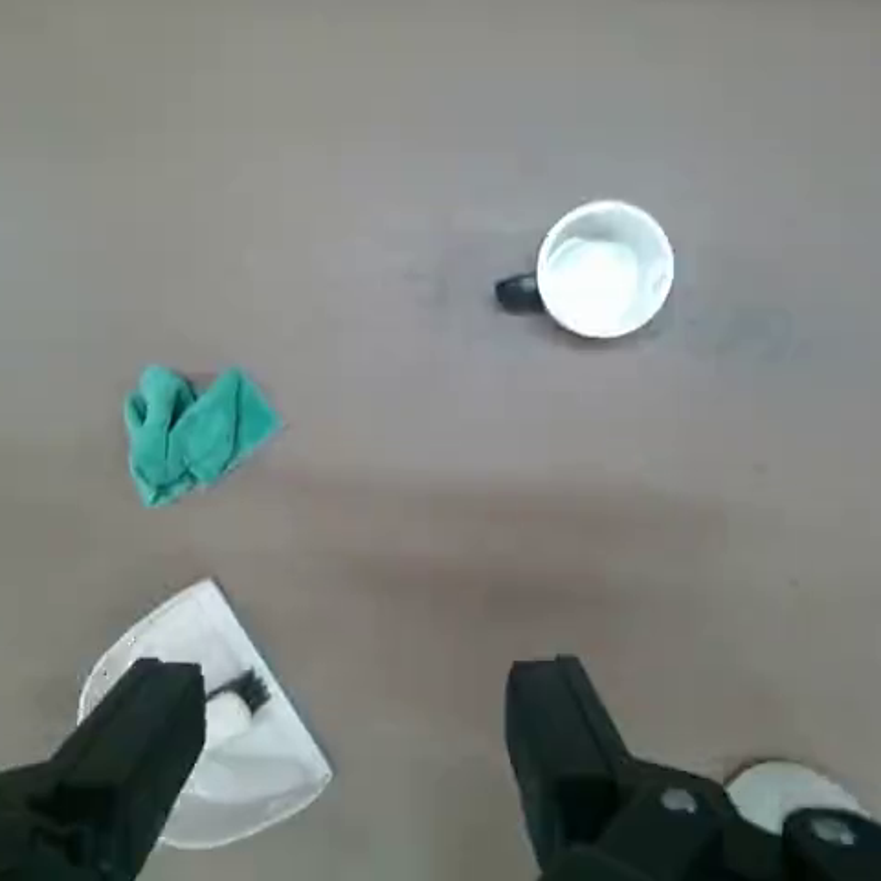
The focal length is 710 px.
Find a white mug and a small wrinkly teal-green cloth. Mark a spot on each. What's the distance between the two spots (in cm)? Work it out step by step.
White mug: at (602, 279), depth ≈ 57.5 cm
Small wrinkly teal-green cloth: at (189, 435), depth ≈ 61.2 cm
Gap in the image plane ≈ 36.8 cm
Depth gap = 61.2 − 57.5 = 3.7 cm
Total distance = √(gap in the image plane² + depth gap²) = √(36.8² + 3.7²) = 37.0 cm
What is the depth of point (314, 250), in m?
0.61
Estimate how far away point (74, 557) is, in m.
0.68
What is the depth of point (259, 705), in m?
0.66
